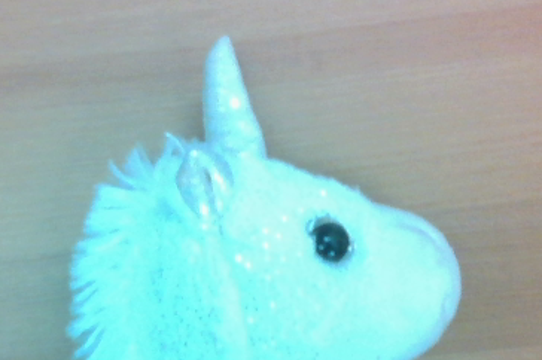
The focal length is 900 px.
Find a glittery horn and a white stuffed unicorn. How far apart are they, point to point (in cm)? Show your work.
Glittery horn: pixel (233, 127), depth ≈ 25.7 cm
White stuffed unicorn: pixel (252, 295), depth ≈ 22.3 cm
Gap across the image ≈ 4.9 cm
Depth gap = 25.7 − 22.3 = 3.4 cm
Distance = √(gap across the image² + depth gap²) = √(4.9² + 3.4²) = 6.0 cm
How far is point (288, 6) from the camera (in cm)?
27.7
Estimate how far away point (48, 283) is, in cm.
27.8
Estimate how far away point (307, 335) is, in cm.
22.5
